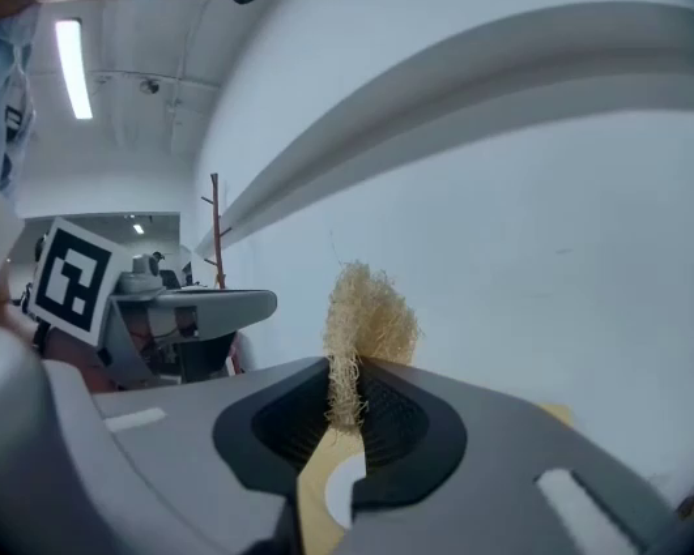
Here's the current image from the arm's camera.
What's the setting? An indoor room with white walls
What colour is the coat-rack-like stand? Reddish brown
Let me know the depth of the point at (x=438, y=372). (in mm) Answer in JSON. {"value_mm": 455}
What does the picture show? A gripper's black jaws hold a tan, fibrous bundle in front of a white wall, with a black-and-white square marker off to the left.
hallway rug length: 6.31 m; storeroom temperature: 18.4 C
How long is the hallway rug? The hallway rug is 6.31 m long.
